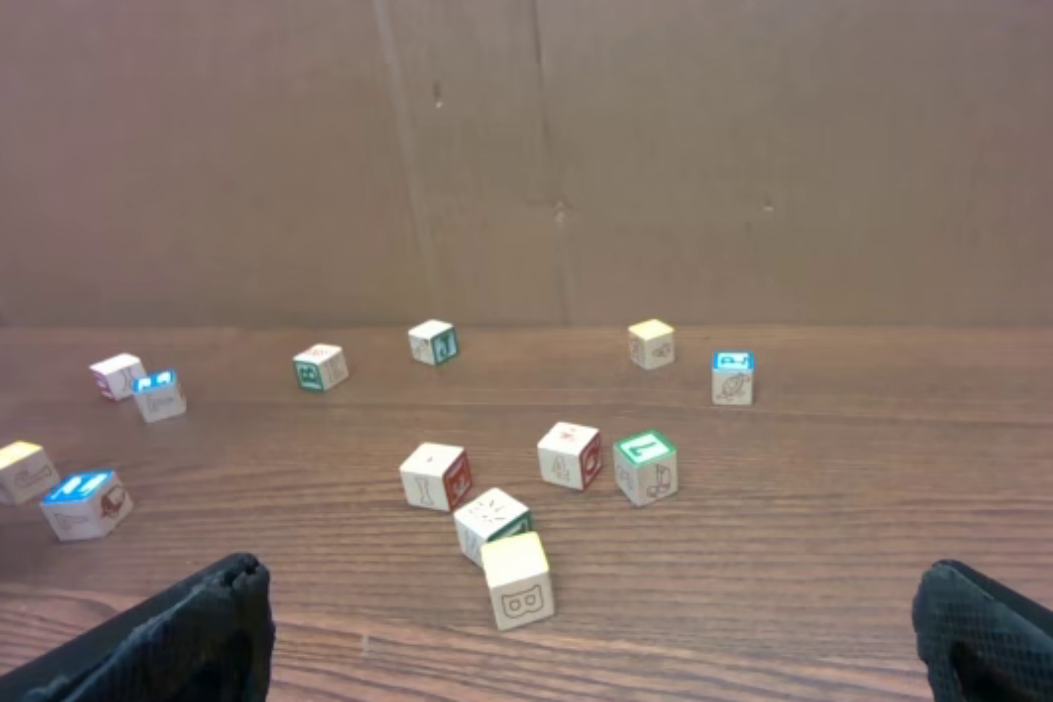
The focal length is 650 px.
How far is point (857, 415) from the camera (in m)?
0.463
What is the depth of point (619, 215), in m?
0.594
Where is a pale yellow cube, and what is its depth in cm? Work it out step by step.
Location: (516, 564)
Edge pixels: (509, 539), (528, 622)
Span in the image = sqrt((528 - 509)^2 + (622 - 539)^2) = 85 px
True span: about 4.1 cm
Depth = focal length * true span / span in the image = 650 * 4.1 / 85 = 31.4 cm
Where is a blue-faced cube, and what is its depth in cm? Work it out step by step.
Location: (88, 504)
Edge pixels: (69, 478), (105, 534)
Span in the image = sqrt((105 - 69)^2 + (534 - 478)^2) = 67 px
True span: about 4.2 cm
Depth = focal length * true span / span in the image = 650 * 4.2 / 67 = 40.7 cm
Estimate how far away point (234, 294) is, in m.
0.723
